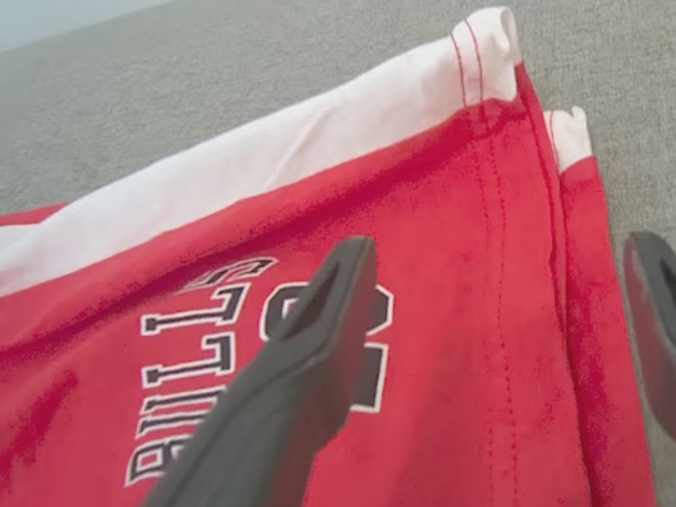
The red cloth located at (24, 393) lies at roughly 7.6in from the camera.
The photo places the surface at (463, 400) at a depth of 5.4in.
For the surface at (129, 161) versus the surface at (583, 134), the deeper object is the surface at (129, 161).
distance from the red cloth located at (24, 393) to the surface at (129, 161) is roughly 4.7in
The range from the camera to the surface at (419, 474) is 5.2in.
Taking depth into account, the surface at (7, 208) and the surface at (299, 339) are 9.8in apart.
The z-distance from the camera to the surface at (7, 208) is 11.9in.
